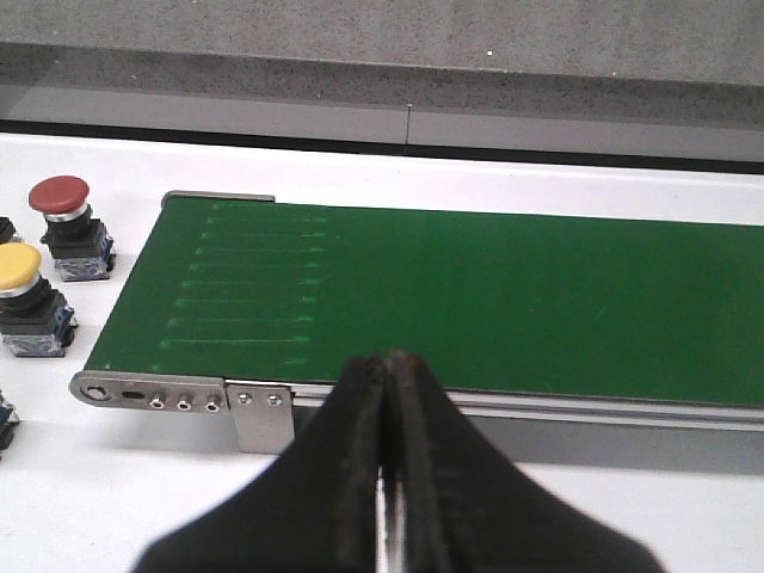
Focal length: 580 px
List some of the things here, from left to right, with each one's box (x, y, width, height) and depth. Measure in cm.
black plastic part: [0, 217, 16, 28], 43.7 cm
black plastic part: [0, 279, 74, 67], 35.8 cm
black plastic part: [0, 424, 16, 26], 33.2 cm
red-topped black cylinder: [29, 175, 86, 106], 40.9 cm
black plastic part: [41, 205, 63, 54], 40.9 cm
green metal tray: [86, 196, 678, 215], 34.1 cm
black plastic part: [135, 358, 249, 215], 6.6 cm
black plastic part: [387, 355, 276, 218], 6.6 cm

